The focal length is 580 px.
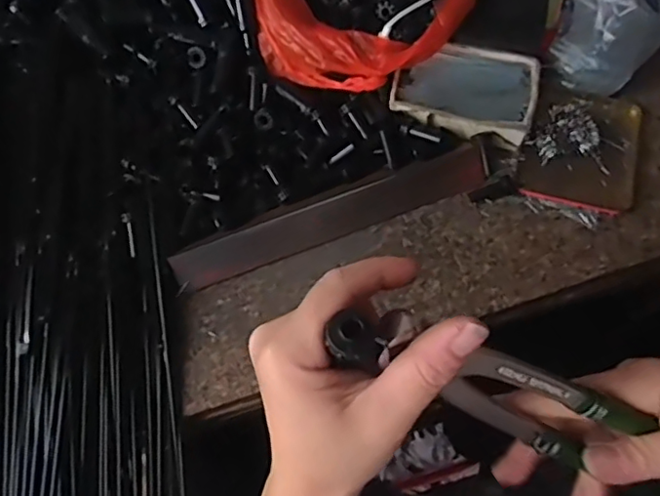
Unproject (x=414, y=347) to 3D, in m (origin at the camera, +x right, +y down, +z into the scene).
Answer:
(0.033, 0.038, 0.227)

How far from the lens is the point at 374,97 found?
1.780 ft

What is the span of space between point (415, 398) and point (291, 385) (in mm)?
48

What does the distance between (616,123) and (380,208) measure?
0.780ft

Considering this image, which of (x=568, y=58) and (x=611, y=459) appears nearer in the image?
(x=611, y=459)

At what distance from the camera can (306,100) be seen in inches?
21.27

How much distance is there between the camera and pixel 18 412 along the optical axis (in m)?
0.437

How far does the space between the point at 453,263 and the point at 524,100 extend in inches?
6.82

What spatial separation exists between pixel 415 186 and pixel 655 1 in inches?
11.53

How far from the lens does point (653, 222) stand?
50.8 cm

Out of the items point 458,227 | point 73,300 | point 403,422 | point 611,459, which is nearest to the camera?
point 403,422

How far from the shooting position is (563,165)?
53.2 cm

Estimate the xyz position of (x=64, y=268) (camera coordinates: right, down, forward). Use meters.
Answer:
(-0.215, 0.016, 0.475)

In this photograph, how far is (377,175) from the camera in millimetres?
524

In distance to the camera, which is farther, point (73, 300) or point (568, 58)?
point (568, 58)

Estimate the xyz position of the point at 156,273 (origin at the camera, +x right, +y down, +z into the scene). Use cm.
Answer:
(-14.5, 2.2, 48.8)

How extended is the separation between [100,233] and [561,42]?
17.52 inches

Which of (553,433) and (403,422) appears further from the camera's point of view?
(553,433)

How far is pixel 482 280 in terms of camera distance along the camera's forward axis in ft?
1.628

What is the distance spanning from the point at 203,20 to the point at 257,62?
68mm

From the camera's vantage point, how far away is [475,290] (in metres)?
0.493

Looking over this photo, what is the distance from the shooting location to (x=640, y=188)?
1.720 feet

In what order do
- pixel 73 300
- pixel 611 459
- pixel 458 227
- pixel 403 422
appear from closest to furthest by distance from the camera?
pixel 403 422
pixel 611 459
pixel 73 300
pixel 458 227
